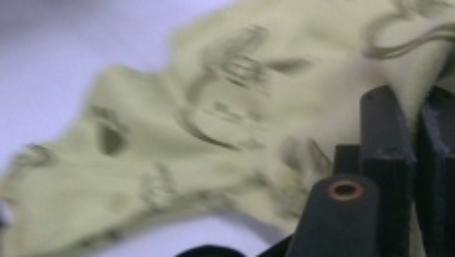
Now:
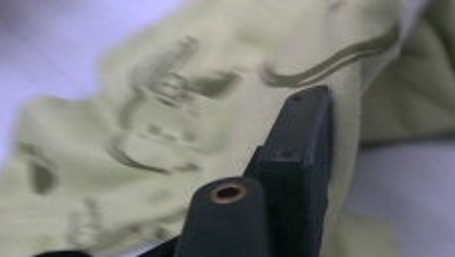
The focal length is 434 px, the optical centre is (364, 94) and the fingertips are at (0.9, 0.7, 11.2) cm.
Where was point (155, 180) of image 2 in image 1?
[223, 154]
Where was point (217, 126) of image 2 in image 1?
[284, 109]
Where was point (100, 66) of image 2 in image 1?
[171, 43]
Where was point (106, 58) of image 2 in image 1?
[177, 37]
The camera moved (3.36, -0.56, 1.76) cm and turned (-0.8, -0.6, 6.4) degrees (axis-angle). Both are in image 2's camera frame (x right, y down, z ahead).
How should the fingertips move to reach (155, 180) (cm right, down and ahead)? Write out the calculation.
In image 1: (223, 154)
Lens distortion: small
With the camera's turn undone = (223, 154) rotated by (0.8, 0.6, -6.4) degrees = (235, 163)
Disparity in x = 235 - 155 = 80 px
Pixels from centre = 235 - 364 = -129 px
Depth = (focal length × move right - pixels from centre × move ahead) / disparity = (434 × 3.36 - (-129) × 1.76) / 80 = (1458.24 - (-227.04)) / 80 = 1685.28 / 80 = 21.1 cm
Right of the camera = (x - centre x) × depth / focal length = (155 - 364) × 21.1 / 434 = -10.2 cm
Down from the camera = (y - centre y) × depth / focal length = (180 - 94) × 21.1 / 434 = 4.2 cm
Offset = (right, down, depth) - fingertips = (-10.2, 4.2, 21.1) - (0.9, 0.7, 11.2) = (-11.1, 3.5, 9.9) cm
Between the fingers? no
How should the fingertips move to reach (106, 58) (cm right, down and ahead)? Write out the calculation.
In image 1: (177, 37)
Lens distortion: small
With the camera's turn undone = (177, 37) rotated by (0.8, 0.6, -6.4) degrees = (177, 52)
Disparity in x = 177 - 106 = 71 px
Pixels from centre = 177 - 364 = -187 px
Depth = (focal length × move right - pixels from centre × move ahead) / disparity = (434 × 3.36 - (-187) × 1.76) / 71 = (1458.24 - (-329.12)) / 71 = 1787.36 / 71 = 25.2 cm
Right of the camera ≈ -15.2 cm
Down from the camera ≈ -2.1 cm
Offset = (right, down, depth) - fingertips = (-15.2, -2.1, 25.2) - (0.9, 0.7, 11.2) = (-16.1, -2.8, 14.0) cm
Between the fingers? no
